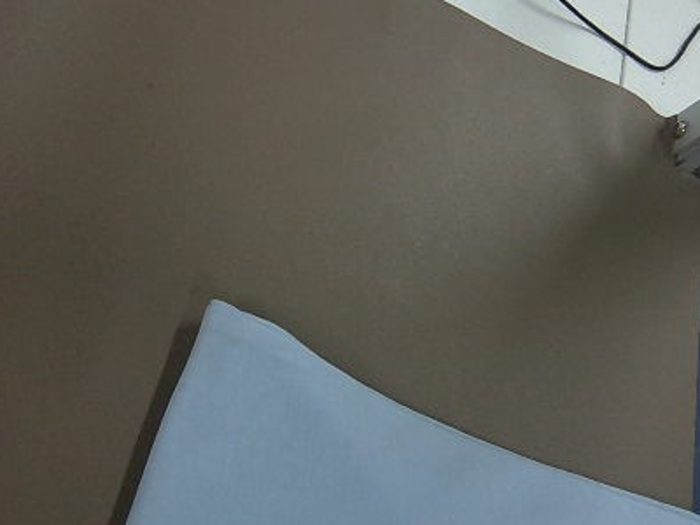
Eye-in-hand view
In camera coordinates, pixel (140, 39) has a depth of 32.1 cm.
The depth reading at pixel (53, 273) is 27.9 cm.
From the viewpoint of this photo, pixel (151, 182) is 30.4 cm away.
